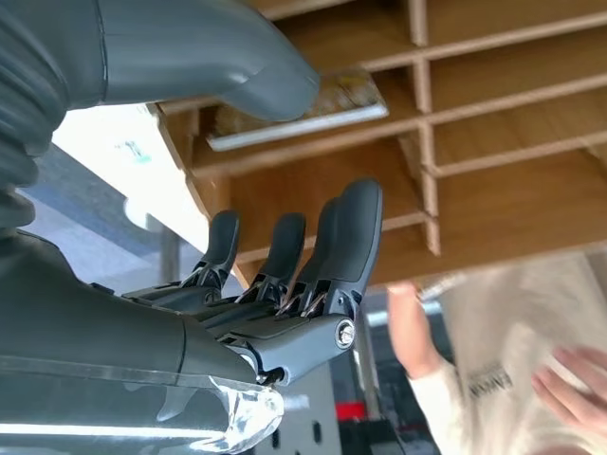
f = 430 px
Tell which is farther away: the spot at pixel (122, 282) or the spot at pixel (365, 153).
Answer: spot at pixel (122, 282)
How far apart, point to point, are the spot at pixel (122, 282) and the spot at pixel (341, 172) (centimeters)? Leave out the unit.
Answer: 198.3
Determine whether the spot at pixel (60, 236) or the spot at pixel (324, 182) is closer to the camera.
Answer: spot at pixel (324, 182)
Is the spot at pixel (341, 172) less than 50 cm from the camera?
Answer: Yep
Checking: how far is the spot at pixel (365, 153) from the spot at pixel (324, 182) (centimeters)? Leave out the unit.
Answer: 2.6
